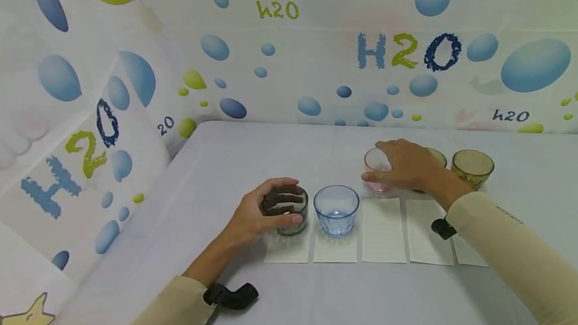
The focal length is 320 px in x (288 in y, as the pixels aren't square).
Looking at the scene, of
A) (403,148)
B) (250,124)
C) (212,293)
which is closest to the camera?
(212,293)

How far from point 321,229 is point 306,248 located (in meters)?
0.05

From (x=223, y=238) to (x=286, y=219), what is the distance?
0.09 m

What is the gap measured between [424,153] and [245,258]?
347 mm

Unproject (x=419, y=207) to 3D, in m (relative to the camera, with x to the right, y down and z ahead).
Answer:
(0.240, 0.093, 0.559)

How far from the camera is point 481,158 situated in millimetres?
532

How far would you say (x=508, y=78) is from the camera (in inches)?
22.64

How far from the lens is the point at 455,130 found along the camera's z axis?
0.71 m

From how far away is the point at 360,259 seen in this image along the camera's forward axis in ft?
1.64

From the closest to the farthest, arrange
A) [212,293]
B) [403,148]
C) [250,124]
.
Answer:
[212,293] < [403,148] < [250,124]

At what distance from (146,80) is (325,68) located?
0.36 metres

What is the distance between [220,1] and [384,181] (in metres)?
0.46

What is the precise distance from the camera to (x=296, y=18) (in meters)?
0.59

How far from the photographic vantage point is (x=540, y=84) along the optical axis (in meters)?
0.57

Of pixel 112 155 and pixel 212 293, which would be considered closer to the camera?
pixel 212 293

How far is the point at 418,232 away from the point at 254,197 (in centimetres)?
28.2

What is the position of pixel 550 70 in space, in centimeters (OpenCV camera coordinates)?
(51.8, -20.4, 54.2)

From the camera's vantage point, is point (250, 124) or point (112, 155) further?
point (250, 124)

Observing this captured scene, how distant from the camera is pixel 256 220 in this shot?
47.4 cm

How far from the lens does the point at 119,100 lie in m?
0.58

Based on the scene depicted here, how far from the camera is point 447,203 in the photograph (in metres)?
0.42

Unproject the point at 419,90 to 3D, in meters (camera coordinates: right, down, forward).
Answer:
(0.282, -0.172, 0.646)

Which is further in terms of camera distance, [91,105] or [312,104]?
[312,104]
